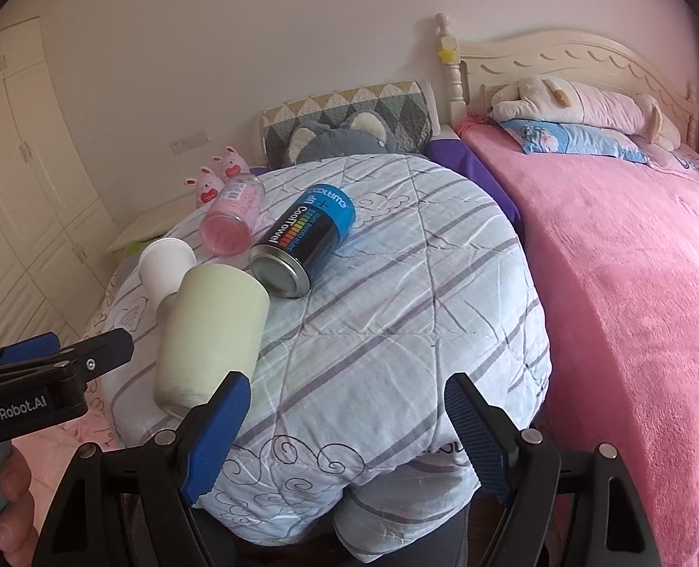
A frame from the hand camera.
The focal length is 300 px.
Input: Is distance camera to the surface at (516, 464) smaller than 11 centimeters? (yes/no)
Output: yes
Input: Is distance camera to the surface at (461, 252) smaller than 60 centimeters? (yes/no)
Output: yes
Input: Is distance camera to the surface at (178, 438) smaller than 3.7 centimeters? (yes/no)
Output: no
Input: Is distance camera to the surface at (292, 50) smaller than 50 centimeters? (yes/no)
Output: no
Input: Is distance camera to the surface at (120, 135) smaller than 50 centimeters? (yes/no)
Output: no
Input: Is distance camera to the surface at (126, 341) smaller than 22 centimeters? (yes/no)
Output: yes
